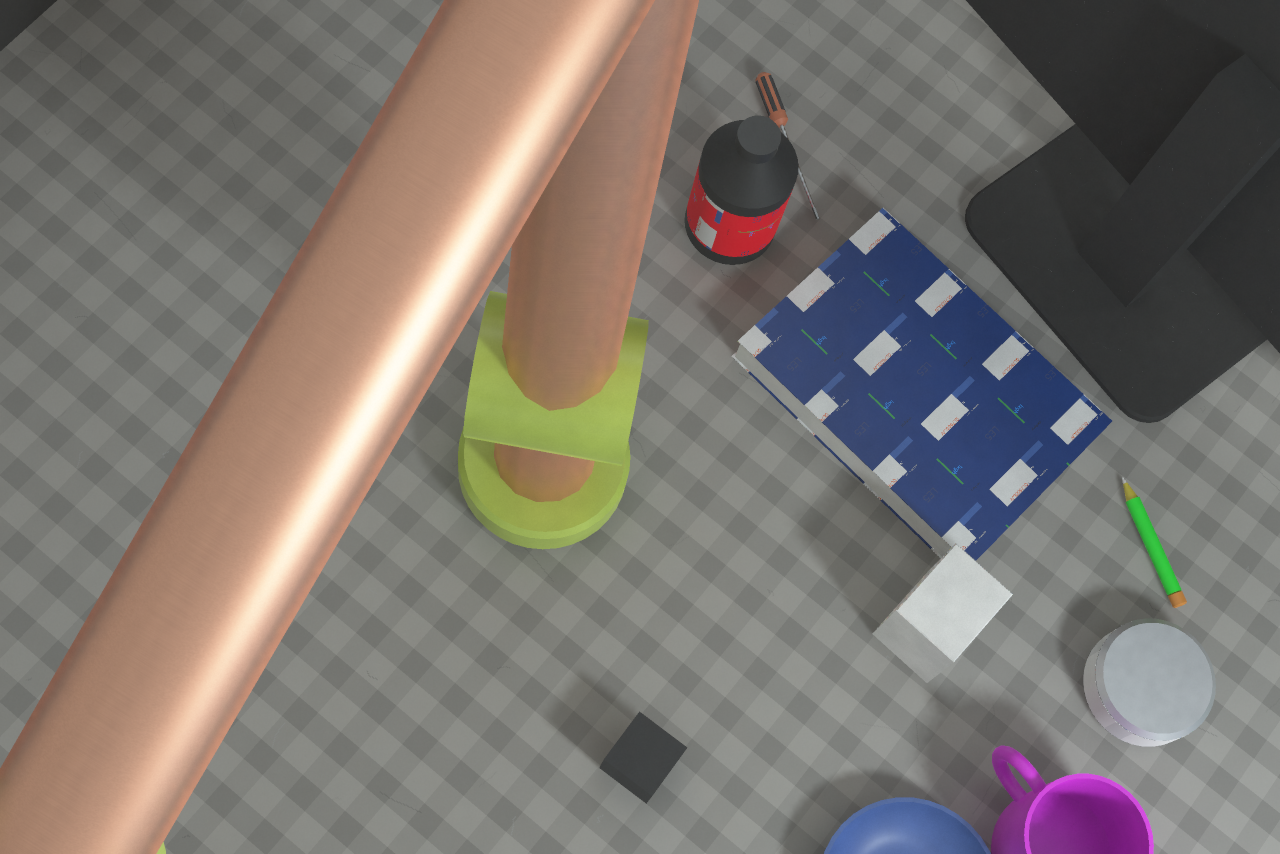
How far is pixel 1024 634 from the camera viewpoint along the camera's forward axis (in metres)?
1.307

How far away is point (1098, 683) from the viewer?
126.7 centimetres

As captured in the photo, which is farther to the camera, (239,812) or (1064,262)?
(1064,262)

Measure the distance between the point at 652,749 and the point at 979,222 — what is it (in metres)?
0.478

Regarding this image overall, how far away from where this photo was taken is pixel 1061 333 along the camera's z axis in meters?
1.374

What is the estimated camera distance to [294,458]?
688 millimetres

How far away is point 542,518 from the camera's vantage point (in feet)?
4.146

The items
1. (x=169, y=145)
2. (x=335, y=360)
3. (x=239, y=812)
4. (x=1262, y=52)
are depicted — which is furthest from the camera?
(x=169, y=145)

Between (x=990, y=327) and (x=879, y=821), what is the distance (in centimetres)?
36.5

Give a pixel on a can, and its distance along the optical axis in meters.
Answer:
(1149, 682), 1.268 meters

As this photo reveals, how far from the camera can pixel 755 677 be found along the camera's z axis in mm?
1278

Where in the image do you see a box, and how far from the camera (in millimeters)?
(942, 614), 1228 millimeters

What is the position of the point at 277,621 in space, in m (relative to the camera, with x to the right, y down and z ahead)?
(-0.139, 0.075, 0.710)

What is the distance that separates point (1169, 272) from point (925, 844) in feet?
1.554

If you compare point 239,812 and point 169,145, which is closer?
point 239,812

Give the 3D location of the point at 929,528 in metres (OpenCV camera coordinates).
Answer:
(0.203, 0.071, 1.300)

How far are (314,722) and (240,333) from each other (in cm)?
28.6

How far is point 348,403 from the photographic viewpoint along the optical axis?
0.689 m

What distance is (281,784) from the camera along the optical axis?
122.5 centimetres
